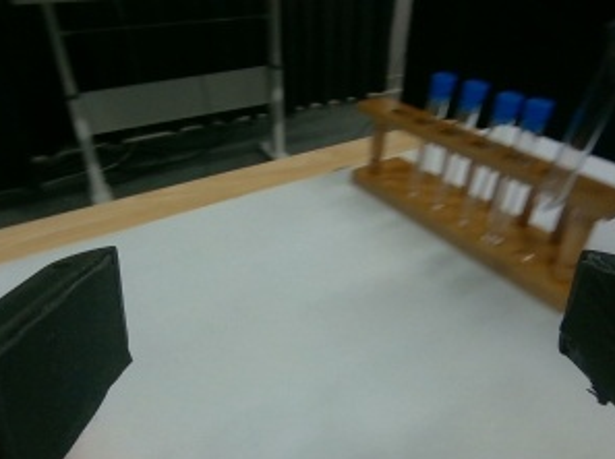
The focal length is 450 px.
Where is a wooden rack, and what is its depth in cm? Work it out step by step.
Pixel: (533, 253)
Endpoints: (458, 247), (500, 146)
Apparent size = sqrt((500 - 458)**2 + (247 - 146)**2) = 109 px
Physical size ~ 8.6 cm
Distance = focal length * physical size / apparent size = 450 * 8.6 / 109 = 35.5 cm
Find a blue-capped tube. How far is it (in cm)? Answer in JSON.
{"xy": [475, 87], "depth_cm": 33.9}
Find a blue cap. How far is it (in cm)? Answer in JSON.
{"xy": [539, 106], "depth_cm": 30.4}
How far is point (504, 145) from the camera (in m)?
0.343
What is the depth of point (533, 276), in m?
0.327
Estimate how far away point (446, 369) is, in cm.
27.6
